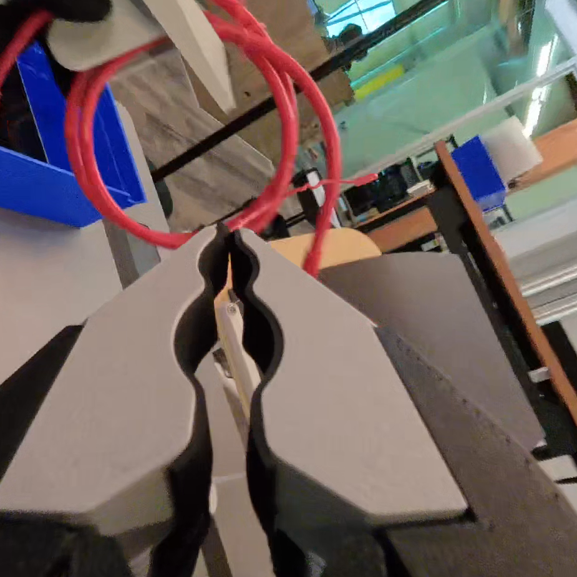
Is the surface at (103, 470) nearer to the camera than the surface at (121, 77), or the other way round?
The surface at (103, 470).
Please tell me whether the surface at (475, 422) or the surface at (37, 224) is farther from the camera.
The surface at (37, 224).
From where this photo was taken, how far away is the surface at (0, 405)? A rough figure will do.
Approximately 0.07 m.
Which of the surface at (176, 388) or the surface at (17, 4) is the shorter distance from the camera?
The surface at (176, 388).
